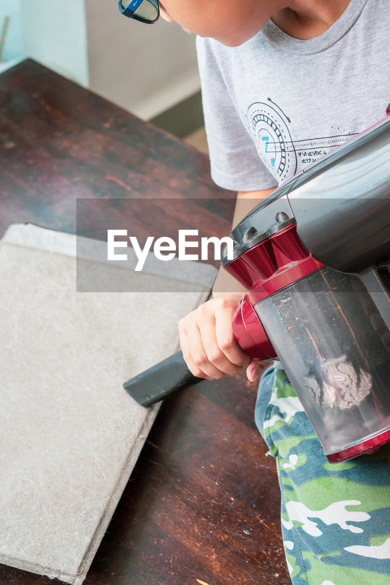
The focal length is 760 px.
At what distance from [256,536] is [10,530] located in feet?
0.91

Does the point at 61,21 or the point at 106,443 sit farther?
the point at 61,21

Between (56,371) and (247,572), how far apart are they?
0.34 m

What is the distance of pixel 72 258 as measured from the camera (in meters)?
1.12

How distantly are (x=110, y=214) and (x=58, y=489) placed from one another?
0.49 m

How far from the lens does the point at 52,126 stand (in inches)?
53.4

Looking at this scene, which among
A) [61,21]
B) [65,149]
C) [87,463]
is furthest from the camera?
[61,21]

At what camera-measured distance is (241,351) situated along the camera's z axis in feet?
2.65

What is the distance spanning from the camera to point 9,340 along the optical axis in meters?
1.02

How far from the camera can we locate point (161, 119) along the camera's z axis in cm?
220

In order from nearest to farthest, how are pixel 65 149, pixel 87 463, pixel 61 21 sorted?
1. pixel 87 463
2. pixel 65 149
3. pixel 61 21

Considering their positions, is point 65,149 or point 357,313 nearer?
point 357,313

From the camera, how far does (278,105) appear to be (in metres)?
0.88

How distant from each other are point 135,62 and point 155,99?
0.58 feet

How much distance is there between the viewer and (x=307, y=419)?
899 mm

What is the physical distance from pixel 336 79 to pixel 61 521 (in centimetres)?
58

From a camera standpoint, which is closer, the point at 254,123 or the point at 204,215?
the point at 254,123

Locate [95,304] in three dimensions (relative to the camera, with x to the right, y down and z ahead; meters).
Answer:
(-0.14, 0.02, 1.07)

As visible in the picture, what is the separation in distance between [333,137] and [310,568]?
470 millimetres

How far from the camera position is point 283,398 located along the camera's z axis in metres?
0.93

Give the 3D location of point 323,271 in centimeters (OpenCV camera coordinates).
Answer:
(12, -2, 71)

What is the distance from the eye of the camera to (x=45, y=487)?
0.89m

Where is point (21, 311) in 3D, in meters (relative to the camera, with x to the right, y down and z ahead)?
(-0.24, 0.03, 1.05)
